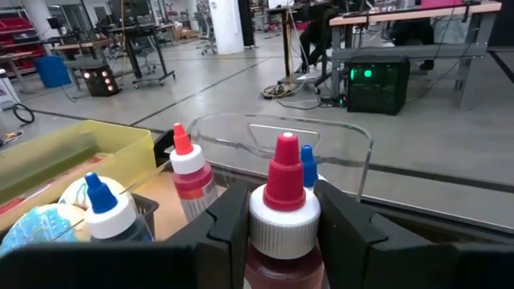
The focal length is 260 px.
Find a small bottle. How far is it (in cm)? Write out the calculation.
Location: (193, 180)
Edges: (173, 175), (209, 163)
Apparent size = sqrt((209 - 173)^2 + (175 - 163)^2) = 38 px
Real size: about 3.2 cm
Depth = focal length * real size / apparent size = 260 * 3.2 / 38 = 21.9 cm
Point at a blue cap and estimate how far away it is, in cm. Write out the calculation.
Location: (104, 201)
Edges: (85, 177), (108, 210)
Apparent size = sqrt((108 - 85)^2 + (210 - 177)^2) = 40 px
Real size: about 2.4 cm
Depth = focal length * real size / apparent size = 260 * 2.4 / 40 = 15.6 cm
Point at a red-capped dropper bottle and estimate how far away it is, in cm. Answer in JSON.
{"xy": [284, 261], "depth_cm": 9.4}
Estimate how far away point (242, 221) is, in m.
0.075
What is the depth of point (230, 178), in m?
0.335
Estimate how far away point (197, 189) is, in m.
0.226
